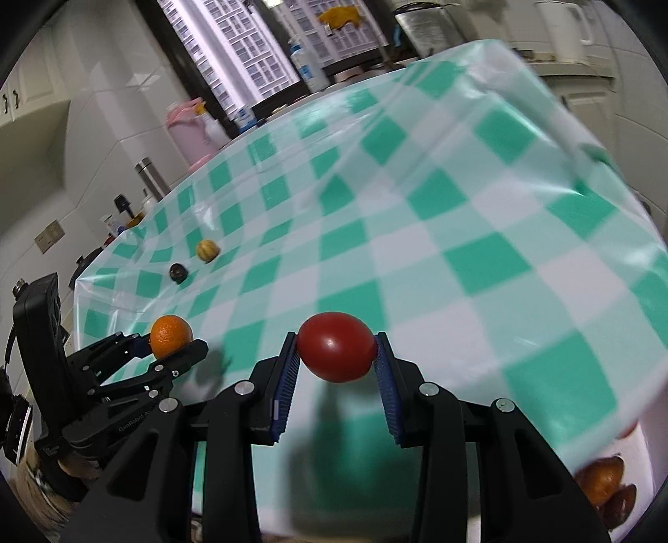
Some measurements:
**Judging from the image, how far is pixel (207, 313) from the tomato located at (336, 347), in millimeters? A rough figure will do.**
About 264 mm.

**Say how far pixel (455, 299) is from pixel (437, 134). Measure in millimeters. A rough figure will do.**
It comes to 197 mm.

**How much distance separates the camera from pixel (220, 195), in millimeters? A rough figure will do.**
Looks like 497 mm.

**What's the distance from my viewpoint to the tomato located at (336, 347), in millimeters? A rough figure will do.**
Approximately 106 mm.

**How far is pixel (437, 134) from where the picture was taken, in millimeters? A rough figure will do.**
240 mm from the camera.

